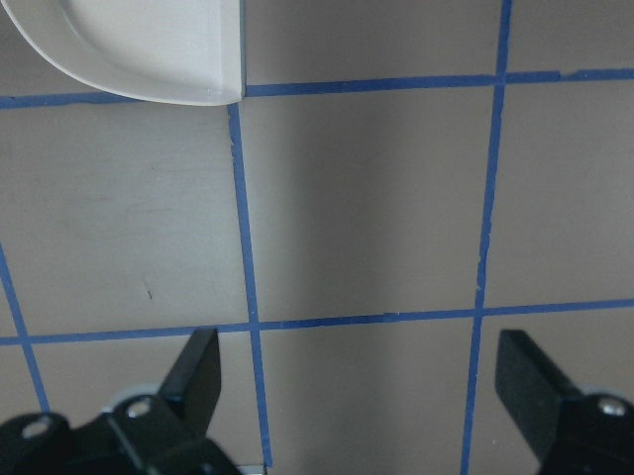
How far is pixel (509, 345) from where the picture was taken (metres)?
about 0.135 m
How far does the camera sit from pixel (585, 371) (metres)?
about 0.509 m
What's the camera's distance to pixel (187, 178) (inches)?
about 16.8 in
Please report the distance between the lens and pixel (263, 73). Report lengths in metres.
about 0.409 m
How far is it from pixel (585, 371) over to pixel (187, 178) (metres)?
about 0.474 m
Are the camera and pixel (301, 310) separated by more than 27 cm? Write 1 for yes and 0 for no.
1
